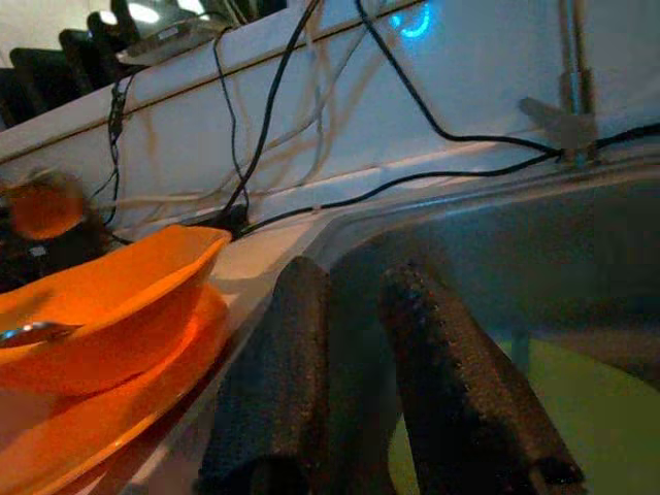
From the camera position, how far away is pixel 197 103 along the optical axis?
1.760 feet

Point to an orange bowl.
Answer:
(113, 308)

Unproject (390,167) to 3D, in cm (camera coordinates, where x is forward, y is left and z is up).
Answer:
(49.4, -7.3, 9.0)

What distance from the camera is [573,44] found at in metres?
0.358

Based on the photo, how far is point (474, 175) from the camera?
0.452 metres

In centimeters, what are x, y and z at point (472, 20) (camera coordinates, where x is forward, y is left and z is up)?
(41.1, -14.3, 22.3)

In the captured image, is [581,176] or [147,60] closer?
[581,176]

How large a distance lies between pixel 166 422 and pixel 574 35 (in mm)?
424

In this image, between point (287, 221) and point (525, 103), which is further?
point (287, 221)

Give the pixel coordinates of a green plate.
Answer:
[607,413]

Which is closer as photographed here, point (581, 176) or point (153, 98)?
point (581, 176)

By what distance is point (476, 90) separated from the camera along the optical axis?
1.430 ft

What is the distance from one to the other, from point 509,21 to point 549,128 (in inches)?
4.76

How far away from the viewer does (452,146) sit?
1.532 feet

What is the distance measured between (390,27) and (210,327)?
357 millimetres

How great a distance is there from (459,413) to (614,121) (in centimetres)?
46.2

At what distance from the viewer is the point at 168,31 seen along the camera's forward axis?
45.7 centimetres

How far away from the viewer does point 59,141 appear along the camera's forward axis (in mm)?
644

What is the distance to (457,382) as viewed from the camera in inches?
2.47
